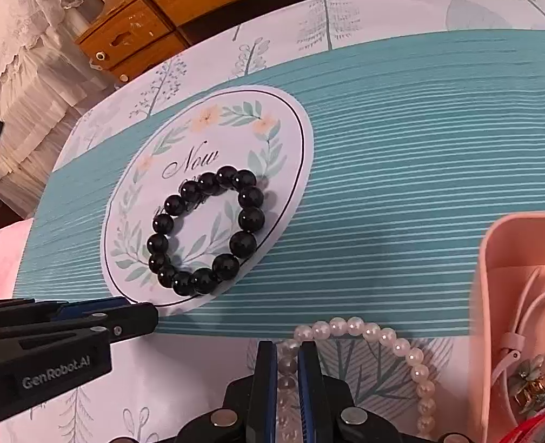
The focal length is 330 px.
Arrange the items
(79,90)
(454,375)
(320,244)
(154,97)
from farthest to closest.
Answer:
(79,90) > (154,97) > (320,244) > (454,375)

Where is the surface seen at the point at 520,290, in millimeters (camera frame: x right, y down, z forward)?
(106, 25, 110)

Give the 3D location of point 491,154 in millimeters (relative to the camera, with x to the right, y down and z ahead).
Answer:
(118, -41, 150)

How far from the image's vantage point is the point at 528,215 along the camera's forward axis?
0.284 ft

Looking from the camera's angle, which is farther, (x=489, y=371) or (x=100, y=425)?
(x=100, y=425)

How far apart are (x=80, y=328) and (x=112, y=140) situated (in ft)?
1.015

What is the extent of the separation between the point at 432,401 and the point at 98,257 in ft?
0.903

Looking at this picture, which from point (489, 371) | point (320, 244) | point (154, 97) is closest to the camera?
point (489, 371)

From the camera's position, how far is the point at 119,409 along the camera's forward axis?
180mm

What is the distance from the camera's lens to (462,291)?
0.127 m

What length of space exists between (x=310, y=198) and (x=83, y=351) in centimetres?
14.0

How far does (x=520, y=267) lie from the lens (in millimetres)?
114

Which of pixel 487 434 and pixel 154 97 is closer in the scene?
pixel 487 434

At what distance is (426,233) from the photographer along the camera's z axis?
0.148m

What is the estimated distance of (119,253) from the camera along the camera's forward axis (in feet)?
0.826

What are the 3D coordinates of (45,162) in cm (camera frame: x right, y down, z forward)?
(-108.3, -32.9, 130.6)

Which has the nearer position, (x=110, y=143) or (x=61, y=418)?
(x=61, y=418)

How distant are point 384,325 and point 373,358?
0.016 metres

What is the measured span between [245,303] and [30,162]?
5.502 ft

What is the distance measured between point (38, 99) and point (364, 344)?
4.416 ft

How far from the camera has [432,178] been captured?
0.524 feet

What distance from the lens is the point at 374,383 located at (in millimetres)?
126

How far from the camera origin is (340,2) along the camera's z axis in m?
0.295
